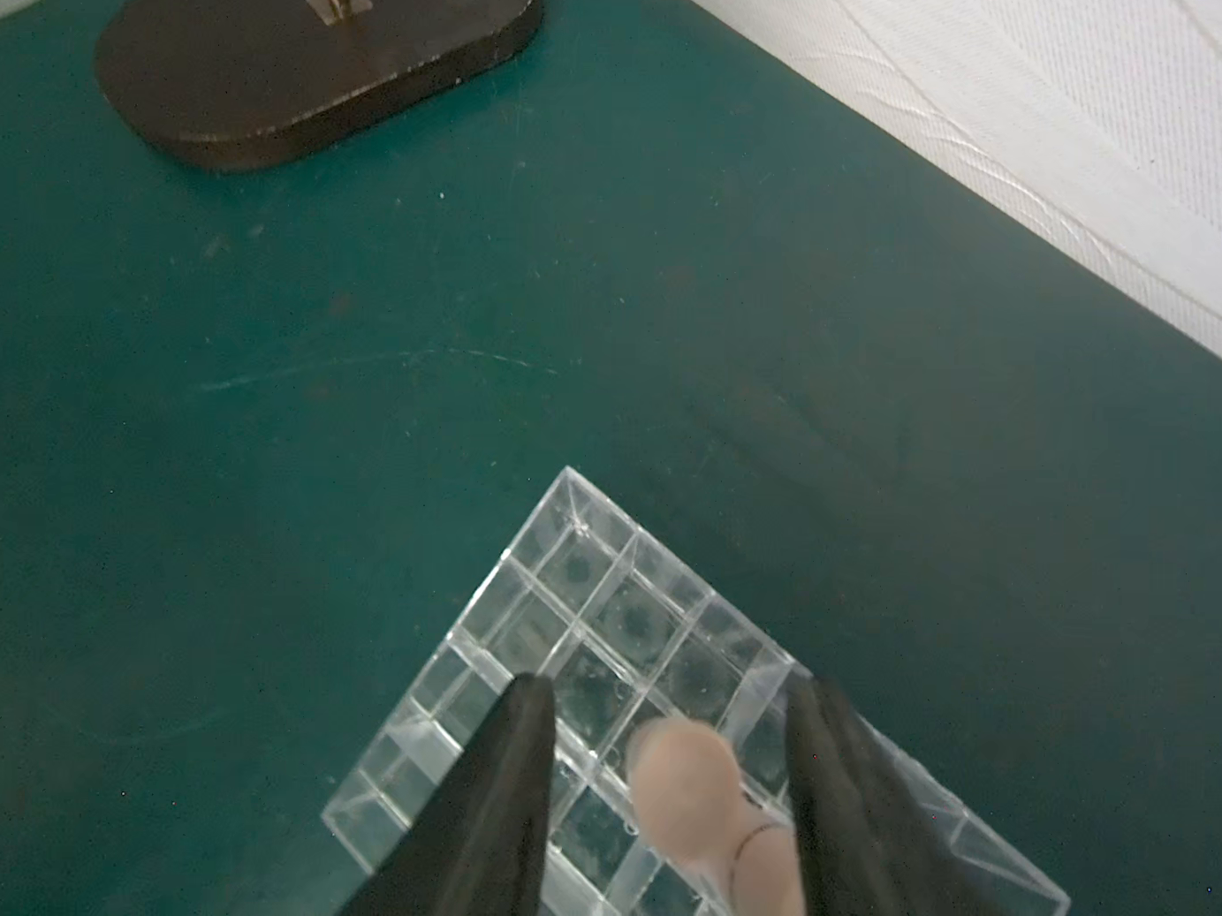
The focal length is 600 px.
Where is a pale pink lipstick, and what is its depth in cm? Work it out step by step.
Position in the image: (685, 782)
Edges: (667, 862), (751, 799)
Apparent size = √((751 - 667)² + (862 - 799)²) = 105 px
Real size ≈ 1.6 cm
Distance = focal length × real size / apparent size = 600 × 1.6 / 105 = 9.1 cm
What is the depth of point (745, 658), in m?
0.211
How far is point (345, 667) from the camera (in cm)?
19.9
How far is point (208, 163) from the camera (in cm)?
27.3
